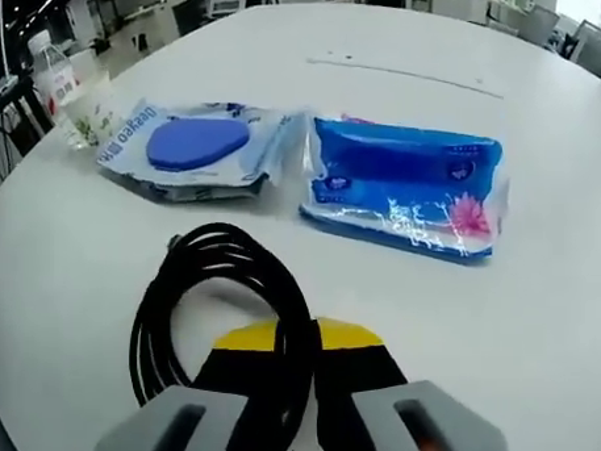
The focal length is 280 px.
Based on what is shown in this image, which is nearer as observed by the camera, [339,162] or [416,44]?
[339,162]

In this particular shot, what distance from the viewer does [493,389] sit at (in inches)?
4.04

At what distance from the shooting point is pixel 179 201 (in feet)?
0.67

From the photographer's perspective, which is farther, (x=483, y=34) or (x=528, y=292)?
(x=483, y=34)

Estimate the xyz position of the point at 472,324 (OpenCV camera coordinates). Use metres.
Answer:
(0.096, 0.057, 0.128)

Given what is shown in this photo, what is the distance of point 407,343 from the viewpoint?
12.9cm

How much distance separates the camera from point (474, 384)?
0.353ft

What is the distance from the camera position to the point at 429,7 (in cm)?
195.9

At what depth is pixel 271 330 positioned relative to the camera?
0.318ft

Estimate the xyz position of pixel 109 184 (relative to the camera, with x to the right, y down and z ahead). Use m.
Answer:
(-0.189, -0.037, 0.228)

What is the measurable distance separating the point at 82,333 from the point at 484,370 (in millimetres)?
248

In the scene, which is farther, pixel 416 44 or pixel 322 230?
pixel 416 44

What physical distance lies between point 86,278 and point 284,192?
170mm

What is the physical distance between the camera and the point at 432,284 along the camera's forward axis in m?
0.15

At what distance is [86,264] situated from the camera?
17.2 centimetres

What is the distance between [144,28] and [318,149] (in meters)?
5.34

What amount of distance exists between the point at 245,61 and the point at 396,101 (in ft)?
0.85
